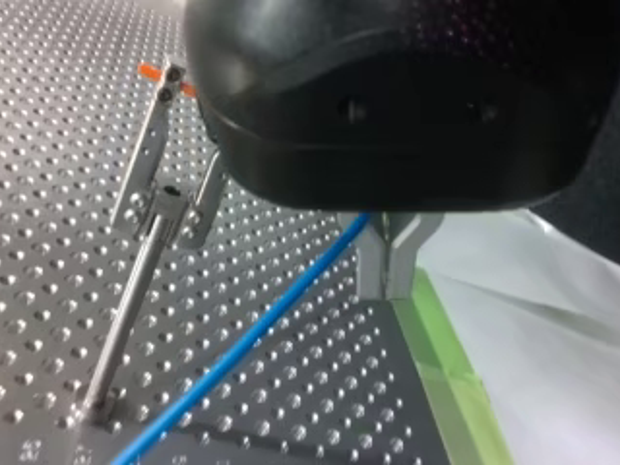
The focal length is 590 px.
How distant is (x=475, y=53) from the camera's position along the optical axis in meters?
0.073

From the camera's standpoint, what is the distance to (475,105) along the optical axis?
78 mm

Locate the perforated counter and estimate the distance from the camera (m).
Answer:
(12, 146), 0.396 m

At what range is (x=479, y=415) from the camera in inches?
14.68

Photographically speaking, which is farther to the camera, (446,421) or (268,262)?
(268,262)

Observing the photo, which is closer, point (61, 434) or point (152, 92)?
point (61, 434)

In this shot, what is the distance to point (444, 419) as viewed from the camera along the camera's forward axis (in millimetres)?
356

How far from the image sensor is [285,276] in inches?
15.95

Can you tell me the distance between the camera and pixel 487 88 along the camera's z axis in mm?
76

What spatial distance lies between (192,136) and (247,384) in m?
0.262

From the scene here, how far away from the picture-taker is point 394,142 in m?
0.082

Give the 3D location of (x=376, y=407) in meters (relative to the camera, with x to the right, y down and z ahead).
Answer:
(0.039, 0.102, 0.339)

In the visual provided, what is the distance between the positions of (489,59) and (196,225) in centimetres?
15.3

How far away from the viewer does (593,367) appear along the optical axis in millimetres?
490

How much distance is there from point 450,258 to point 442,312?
98mm

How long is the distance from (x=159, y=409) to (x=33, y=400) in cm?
5.4

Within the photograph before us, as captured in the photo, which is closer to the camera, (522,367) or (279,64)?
(279,64)

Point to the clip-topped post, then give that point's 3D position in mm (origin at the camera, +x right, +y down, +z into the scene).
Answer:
(130, 299), at (-68, 26, 228)

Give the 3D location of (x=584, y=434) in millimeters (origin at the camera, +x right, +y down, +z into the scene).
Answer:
(194, 143, 405)
